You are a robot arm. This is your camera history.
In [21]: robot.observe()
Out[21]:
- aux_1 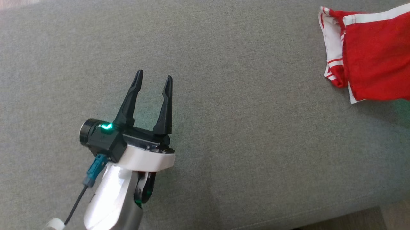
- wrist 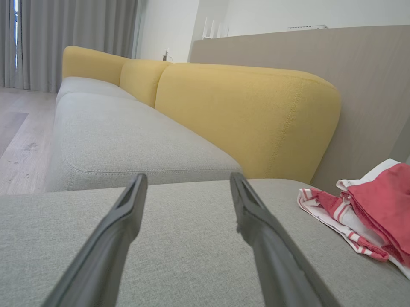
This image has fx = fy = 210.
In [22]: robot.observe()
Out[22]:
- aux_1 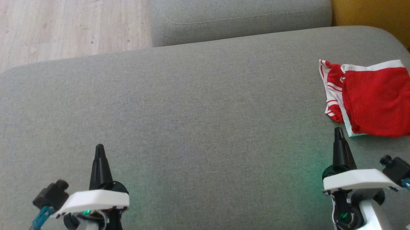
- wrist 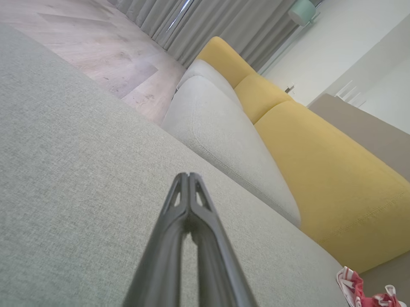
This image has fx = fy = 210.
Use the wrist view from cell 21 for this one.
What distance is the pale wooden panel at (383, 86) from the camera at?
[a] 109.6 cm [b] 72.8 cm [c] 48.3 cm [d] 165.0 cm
[b] 72.8 cm
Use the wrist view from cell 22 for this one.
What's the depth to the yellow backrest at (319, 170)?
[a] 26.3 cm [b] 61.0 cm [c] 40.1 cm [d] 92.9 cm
[d] 92.9 cm
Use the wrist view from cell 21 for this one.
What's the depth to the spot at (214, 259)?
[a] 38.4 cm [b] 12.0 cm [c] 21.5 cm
[c] 21.5 cm
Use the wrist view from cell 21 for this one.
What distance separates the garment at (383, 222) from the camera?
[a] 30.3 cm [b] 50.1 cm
[a] 30.3 cm
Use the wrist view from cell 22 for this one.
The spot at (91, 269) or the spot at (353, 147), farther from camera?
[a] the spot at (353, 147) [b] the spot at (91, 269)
[a] the spot at (353, 147)
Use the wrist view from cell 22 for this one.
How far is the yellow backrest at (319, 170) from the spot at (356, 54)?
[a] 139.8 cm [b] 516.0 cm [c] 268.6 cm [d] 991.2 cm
[a] 139.8 cm
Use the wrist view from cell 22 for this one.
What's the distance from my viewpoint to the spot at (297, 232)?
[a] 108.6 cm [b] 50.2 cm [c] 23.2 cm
[b] 50.2 cm
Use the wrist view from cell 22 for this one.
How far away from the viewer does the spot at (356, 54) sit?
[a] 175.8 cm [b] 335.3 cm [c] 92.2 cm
[a] 175.8 cm
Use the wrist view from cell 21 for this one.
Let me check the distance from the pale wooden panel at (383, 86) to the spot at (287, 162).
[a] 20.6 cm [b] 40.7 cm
[b] 40.7 cm
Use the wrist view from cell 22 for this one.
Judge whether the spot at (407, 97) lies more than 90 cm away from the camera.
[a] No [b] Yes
[b] Yes
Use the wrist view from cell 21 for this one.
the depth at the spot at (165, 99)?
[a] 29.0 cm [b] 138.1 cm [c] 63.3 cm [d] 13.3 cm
[b] 138.1 cm
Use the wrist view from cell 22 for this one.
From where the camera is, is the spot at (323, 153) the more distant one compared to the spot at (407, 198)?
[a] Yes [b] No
[a] Yes
